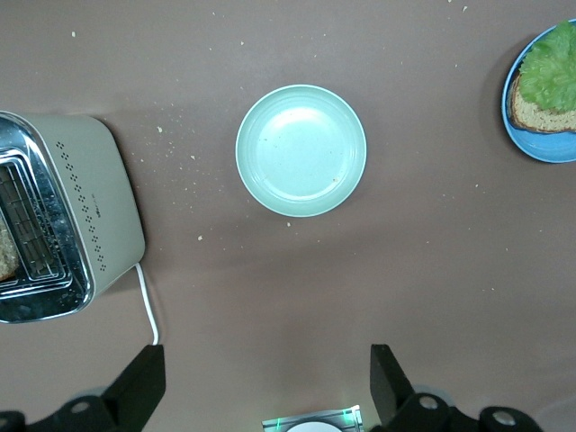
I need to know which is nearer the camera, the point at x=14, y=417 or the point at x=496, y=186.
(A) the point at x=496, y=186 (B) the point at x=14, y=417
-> B
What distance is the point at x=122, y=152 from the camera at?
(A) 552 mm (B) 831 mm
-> A
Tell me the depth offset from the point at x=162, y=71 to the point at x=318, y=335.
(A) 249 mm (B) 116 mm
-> B
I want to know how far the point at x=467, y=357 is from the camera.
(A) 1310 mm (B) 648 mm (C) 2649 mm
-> B
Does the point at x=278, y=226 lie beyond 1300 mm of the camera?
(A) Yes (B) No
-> B
